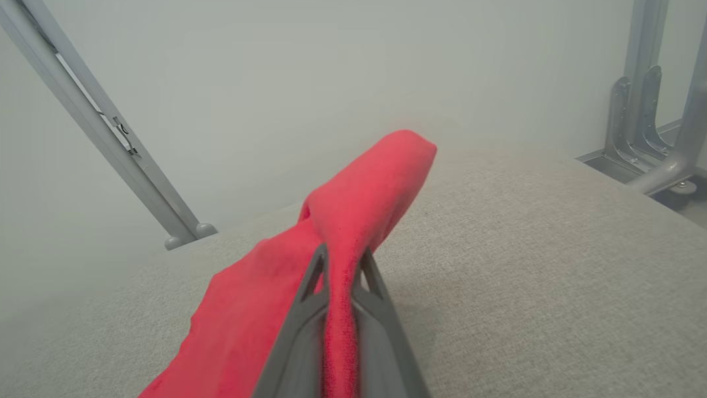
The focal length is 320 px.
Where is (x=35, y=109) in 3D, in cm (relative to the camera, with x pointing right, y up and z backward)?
(-55.5, 15.8, -53.1)

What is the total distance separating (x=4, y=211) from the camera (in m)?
0.60

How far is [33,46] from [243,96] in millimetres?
339

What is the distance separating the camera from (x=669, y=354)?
153 millimetres

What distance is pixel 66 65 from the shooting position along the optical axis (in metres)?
0.52

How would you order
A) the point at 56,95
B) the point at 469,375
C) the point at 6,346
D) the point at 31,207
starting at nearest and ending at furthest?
the point at 469,375, the point at 6,346, the point at 56,95, the point at 31,207

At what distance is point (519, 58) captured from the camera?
634 mm

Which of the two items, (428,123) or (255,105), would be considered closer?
(255,105)

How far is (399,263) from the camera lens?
254 mm

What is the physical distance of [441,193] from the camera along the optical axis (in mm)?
325

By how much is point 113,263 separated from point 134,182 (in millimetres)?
222

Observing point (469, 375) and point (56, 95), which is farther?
point (56, 95)

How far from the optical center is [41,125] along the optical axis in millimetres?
545

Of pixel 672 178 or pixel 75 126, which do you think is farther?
pixel 672 178

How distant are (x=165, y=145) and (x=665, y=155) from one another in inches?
41.33

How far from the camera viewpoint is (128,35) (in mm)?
520

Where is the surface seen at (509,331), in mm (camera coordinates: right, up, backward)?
(91, -77, -187)

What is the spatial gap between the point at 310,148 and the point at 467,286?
49.8 centimetres

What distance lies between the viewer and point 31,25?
486 mm

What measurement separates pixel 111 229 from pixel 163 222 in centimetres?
10.9

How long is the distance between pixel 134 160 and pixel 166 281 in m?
0.41

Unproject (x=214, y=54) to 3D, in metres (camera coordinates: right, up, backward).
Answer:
(-0.237, 0.246, -0.553)

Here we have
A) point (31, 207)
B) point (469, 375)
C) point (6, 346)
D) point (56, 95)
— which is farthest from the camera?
point (31, 207)
